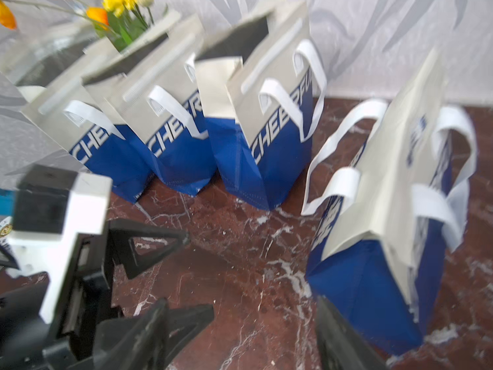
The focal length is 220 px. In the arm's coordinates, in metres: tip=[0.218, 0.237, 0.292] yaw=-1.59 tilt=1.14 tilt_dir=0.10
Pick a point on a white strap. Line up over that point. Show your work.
White strap: at (343, 183)
Spot straight below the gripper: (293, 349)
Error right in the image ~ 0.071 m
Error up in the image ~ 0.094 m
Image right, in the arm's axes = (cos(yaw), sin(yaw)) = (cos(-1.59), sin(-1.59)) = (-0.019, -1.000)
Image up, in the arm's axes = (-sin(yaw), cos(yaw)) = (1.000, -0.019)
Move = error right * image right + error up * image up = 0.071 * (-0.019, -1.000) + 0.094 * (1.000, -0.019) = (0.093, -0.073) m
New position = tip + move = (0.218, 0.237) + (0.093, -0.073) = (0.311, 0.164) m
Distance to move = sqrt(0.093**2 + (-0.073)**2) = 0.118 m
Already lined up (within 0.02 m)? 0.118 >= 0.02, so no
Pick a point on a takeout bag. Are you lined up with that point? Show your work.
Takeout bag: at (258, 63)
Spot straight below the gripper: (293, 349)
Error right in the image ~ 0.010 m, ignoring height (the point only appears left of the landing spot because of the viewpoint)
Error up in the image ~ 0.251 m
Image right, in the arm's axes = (cos(yaw), sin(yaw)) = (cos(-1.59), sin(-1.59)) = (-0.019, -1.000)
Image up, in the arm's axes = (-sin(yaw), cos(yaw)) = (1.000, -0.019)
Move = error right * image right + error up * image up = 0.010 * (-0.019, -1.000) + 0.251 * (1.000, -0.019) = (0.251, -0.015) m
New position = tip + move = (0.218, 0.237) + (0.251, -0.015) = (0.469, 0.222) m
Distance to move = sqrt(0.251**2 + (-0.015)**2) = 0.251 m
Lined up (within 0.02 m)? 0.251 >= 0.02, so no
